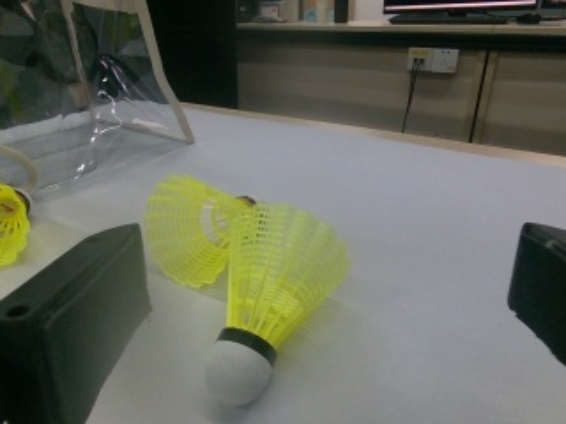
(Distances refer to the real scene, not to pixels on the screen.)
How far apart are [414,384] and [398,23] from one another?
1.57 m

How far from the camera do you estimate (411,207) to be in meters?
0.30

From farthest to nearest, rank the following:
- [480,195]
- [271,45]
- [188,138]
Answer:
[271,45] → [188,138] → [480,195]

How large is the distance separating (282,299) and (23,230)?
193mm

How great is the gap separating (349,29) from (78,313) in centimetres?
162.3

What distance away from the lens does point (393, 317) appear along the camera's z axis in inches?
7.78

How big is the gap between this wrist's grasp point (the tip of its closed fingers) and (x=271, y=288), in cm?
6.5

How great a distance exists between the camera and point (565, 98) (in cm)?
121.4

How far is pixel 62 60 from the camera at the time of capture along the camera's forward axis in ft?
1.23

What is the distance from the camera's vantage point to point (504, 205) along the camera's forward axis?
29.8 centimetres

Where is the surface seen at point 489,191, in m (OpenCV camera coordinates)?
(0.175, -0.017, 0.320)

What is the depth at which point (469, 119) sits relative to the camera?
139.9cm

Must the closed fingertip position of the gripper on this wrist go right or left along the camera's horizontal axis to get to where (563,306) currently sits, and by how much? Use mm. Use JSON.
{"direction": "right", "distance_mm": 41}

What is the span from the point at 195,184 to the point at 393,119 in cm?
145.0

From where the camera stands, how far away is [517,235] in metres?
0.26

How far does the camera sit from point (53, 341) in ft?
0.20

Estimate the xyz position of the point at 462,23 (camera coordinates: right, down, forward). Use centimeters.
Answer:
(64.0, -67.1, 134.2)

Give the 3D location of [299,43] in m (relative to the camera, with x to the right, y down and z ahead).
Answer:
(0.073, -0.725, 1.640)

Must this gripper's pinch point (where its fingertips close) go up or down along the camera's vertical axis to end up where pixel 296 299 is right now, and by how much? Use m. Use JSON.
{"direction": "down", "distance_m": 0.030}

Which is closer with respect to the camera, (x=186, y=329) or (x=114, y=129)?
(x=186, y=329)

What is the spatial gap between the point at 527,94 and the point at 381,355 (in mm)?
1421

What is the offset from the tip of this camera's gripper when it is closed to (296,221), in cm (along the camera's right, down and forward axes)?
(-0.5, -0.4, 6.6)

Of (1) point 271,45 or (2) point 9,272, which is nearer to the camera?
(2) point 9,272

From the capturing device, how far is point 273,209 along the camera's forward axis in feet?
0.59

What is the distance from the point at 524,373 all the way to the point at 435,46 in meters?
1.44

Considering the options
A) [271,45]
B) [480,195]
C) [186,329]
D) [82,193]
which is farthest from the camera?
[271,45]

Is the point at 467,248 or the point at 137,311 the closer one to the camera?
the point at 137,311
